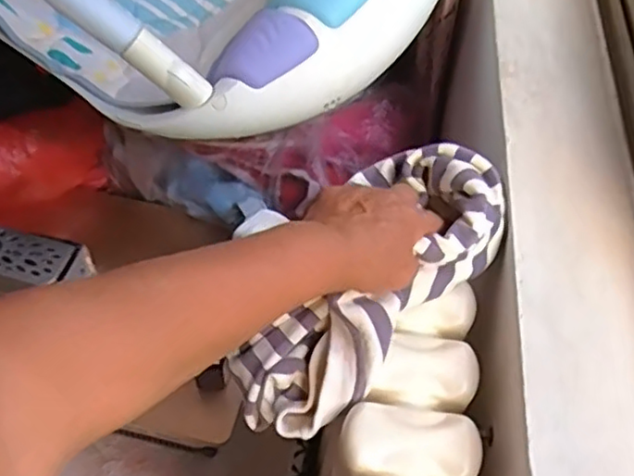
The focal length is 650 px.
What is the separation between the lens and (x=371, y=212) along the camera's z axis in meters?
0.437

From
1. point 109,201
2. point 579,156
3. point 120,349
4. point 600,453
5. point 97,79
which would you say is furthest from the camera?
point 109,201

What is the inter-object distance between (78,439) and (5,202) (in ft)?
2.341

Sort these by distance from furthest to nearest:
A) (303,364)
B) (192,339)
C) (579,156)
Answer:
1. (579,156)
2. (303,364)
3. (192,339)

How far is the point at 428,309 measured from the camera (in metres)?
0.507

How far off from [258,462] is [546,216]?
0.485 meters

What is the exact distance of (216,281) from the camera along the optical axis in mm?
333

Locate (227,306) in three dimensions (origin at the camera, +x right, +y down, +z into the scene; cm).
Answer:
(-4.5, 3.4, 33.1)

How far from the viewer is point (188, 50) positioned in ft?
2.519

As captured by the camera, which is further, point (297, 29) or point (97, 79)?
point (97, 79)

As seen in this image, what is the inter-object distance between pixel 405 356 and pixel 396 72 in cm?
58.7

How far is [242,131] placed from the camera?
641mm

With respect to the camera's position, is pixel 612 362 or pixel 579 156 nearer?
pixel 612 362

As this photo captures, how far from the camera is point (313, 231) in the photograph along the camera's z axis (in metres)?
0.394

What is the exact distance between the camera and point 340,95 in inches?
25.80

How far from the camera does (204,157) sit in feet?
3.017

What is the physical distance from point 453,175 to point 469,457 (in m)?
0.202

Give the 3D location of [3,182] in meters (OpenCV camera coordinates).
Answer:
(-0.415, -0.073, 0.865)

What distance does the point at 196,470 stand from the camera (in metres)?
0.807

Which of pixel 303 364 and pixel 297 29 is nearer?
pixel 303 364

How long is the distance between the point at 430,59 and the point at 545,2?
9.52 inches

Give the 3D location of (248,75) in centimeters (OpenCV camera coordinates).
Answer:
(-6.4, -15.1, 60.9)

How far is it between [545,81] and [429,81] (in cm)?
33.7
